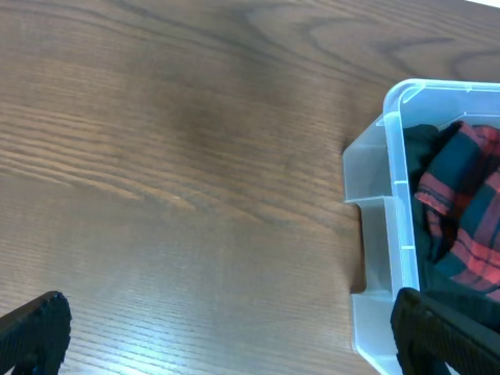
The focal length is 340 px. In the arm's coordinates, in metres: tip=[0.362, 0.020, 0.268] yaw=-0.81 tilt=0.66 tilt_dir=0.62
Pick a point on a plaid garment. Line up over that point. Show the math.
Plaid garment: pixel (485, 192)
Where the gripper would land: (192, 270)
Error right in the picture ≈ 0.252 m
Error up in the picture ≈ 0.072 m
Picture right, in the arm's axes = (cos(yaw), sin(yaw)) = (cos(-0.81), sin(-0.81)) = (0.689, -0.724)
Picture up, in the arm's axes = (-sin(yaw), cos(yaw)) = (0.724, 0.689)
Move = error right × picture right + error up × picture up = 0.252 × (0.689, -0.724) + 0.072 × (0.724, 0.689) = (0.226, -0.133) m
Goal = tip + move = (0.362, 0.020) + (0.226, -0.133) = (0.588, -0.113) m
Length of the move = √(0.226² + (-0.133)²) = 0.262 m
Lined up before moving (within 0.02 m)? 0.262 ≥ 0.02, so no
